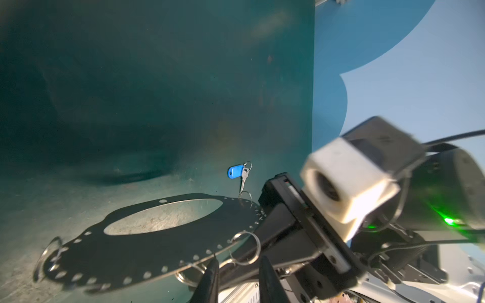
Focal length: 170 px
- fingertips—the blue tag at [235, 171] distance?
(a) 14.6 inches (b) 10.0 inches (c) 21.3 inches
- (b)
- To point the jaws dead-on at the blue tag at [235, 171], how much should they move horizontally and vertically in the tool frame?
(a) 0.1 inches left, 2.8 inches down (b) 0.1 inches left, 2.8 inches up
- (a)
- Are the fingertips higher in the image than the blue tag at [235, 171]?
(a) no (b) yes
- (a)
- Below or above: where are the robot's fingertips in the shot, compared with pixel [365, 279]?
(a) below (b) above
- (b)
